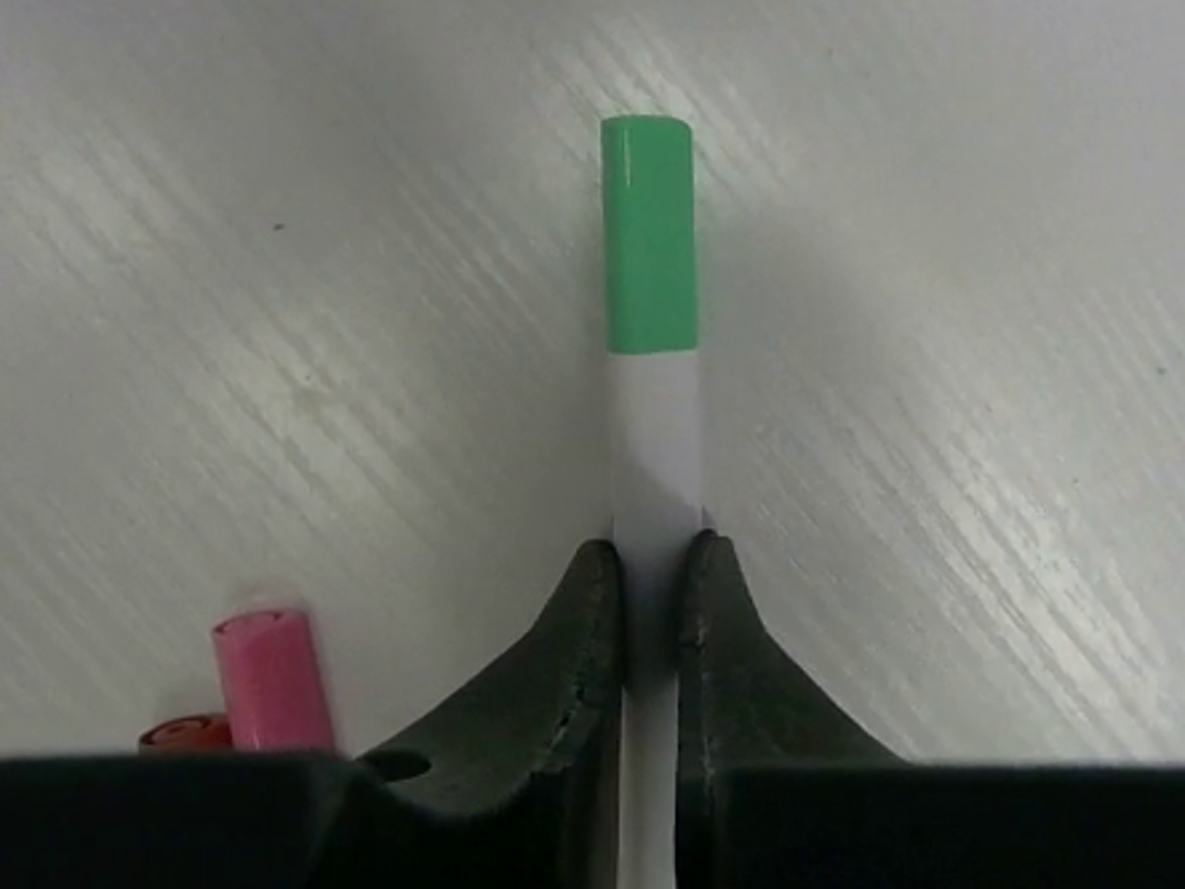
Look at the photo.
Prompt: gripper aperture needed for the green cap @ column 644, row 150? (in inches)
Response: 0.4

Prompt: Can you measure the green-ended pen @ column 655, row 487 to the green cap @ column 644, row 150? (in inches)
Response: 1.7

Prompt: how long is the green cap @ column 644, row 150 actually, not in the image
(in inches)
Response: 1.2

